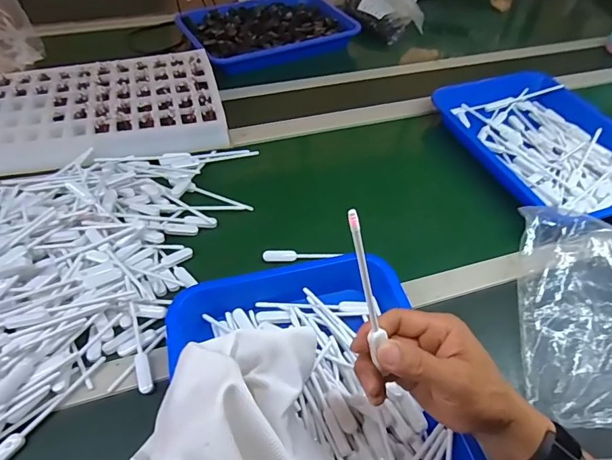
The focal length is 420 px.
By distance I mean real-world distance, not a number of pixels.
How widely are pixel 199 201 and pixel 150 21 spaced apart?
68.8cm

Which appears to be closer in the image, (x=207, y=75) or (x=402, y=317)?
(x=402, y=317)

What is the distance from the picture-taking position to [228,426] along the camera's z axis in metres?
0.265

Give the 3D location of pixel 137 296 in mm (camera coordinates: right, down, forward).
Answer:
(-202, 81, 496)

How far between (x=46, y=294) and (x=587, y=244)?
0.668 metres

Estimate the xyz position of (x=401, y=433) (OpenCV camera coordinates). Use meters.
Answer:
(0.092, 0.197, 0.383)

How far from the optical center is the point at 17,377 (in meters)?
0.414

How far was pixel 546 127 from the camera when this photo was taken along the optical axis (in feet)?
2.493

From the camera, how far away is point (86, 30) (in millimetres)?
1027

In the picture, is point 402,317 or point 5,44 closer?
point 402,317

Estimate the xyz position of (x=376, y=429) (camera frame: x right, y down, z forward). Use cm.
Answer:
(6.6, 18.8, 37.4)

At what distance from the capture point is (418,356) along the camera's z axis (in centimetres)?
30.0

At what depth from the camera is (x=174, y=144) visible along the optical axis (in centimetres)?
69.5

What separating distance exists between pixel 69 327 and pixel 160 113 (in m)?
0.389

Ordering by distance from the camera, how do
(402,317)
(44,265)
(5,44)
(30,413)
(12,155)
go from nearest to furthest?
1. (402,317)
2. (30,413)
3. (44,265)
4. (12,155)
5. (5,44)

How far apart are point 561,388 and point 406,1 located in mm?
1000

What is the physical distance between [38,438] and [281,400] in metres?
0.277

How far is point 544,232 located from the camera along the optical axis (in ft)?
1.775

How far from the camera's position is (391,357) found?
0.300 m

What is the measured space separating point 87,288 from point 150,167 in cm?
24.0

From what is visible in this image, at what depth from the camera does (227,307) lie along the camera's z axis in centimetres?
49.6

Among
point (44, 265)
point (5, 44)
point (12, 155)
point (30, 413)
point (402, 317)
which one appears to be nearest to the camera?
point (402, 317)
